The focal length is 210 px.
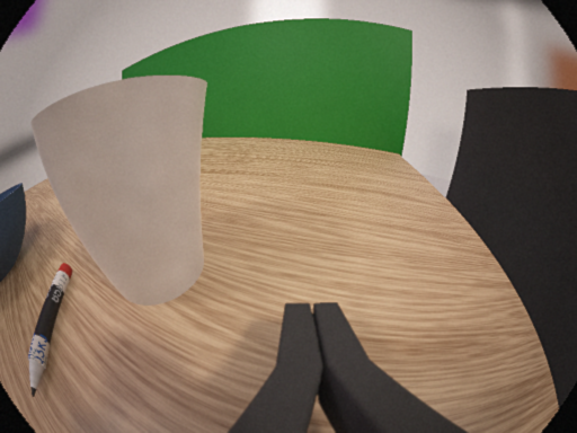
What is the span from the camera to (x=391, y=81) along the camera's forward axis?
418 mm

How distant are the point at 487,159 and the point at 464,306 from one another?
47.2 centimetres

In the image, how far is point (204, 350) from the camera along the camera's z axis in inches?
2.83

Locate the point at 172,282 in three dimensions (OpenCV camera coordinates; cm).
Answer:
(-5.8, 3.3, 8.9)

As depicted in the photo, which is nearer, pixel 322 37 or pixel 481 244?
pixel 481 244

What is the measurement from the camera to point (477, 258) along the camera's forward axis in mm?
123

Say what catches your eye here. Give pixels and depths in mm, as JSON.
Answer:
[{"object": "cup", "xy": [131, 179], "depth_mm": 55}]

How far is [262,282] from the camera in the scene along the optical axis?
11.1 cm

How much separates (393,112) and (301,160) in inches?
13.24

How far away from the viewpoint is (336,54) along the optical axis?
0.42 meters

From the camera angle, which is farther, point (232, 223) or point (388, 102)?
point (388, 102)

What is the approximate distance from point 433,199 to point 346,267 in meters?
0.20

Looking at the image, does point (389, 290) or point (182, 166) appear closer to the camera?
point (182, 166)

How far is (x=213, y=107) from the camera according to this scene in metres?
0.58

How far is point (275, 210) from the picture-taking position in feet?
0.61

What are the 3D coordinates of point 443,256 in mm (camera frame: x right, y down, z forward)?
(122, 32, 129)

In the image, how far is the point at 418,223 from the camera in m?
0.17

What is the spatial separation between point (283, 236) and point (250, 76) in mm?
563
